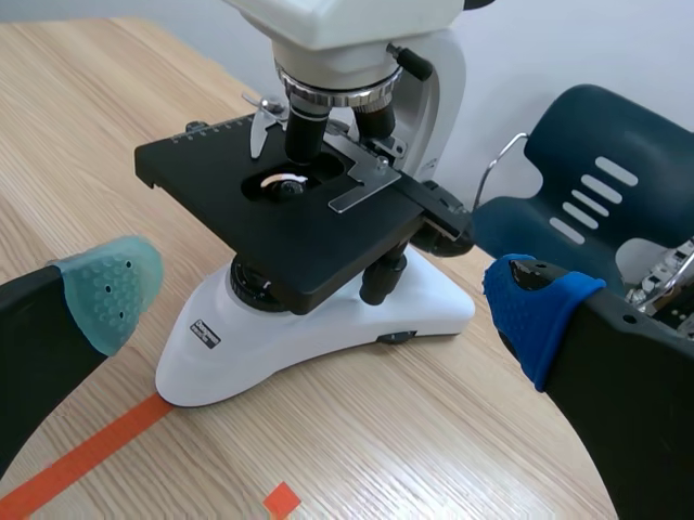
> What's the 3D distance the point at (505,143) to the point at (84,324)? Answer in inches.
49.7
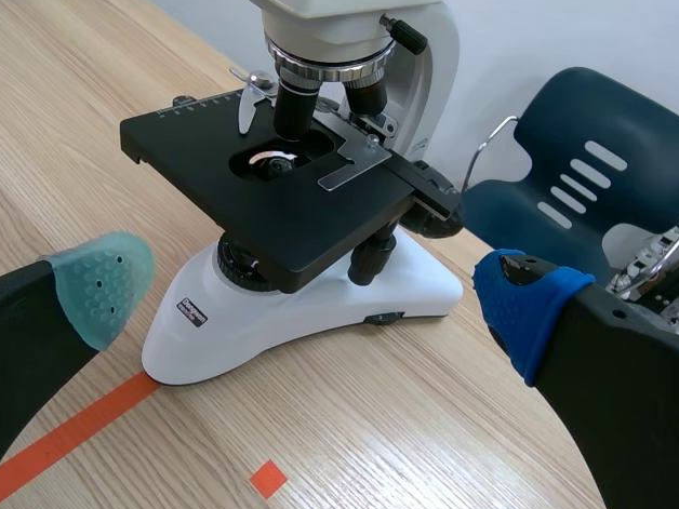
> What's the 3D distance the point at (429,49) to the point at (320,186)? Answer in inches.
4.0
